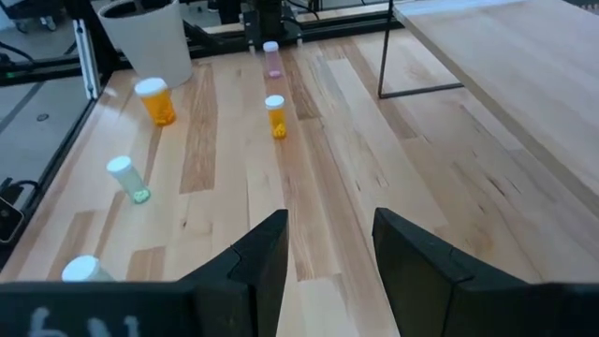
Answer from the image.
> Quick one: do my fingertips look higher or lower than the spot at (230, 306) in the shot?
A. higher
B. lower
A
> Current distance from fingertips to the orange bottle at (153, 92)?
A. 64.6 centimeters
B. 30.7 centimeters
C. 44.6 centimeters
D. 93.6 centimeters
C
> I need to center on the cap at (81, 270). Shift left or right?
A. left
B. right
A
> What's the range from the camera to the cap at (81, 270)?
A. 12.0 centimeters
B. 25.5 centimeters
B
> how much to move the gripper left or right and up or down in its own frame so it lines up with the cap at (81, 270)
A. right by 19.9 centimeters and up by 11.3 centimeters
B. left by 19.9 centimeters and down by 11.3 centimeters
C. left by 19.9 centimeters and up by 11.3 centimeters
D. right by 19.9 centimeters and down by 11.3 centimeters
B
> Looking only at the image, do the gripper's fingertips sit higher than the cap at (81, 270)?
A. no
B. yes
B
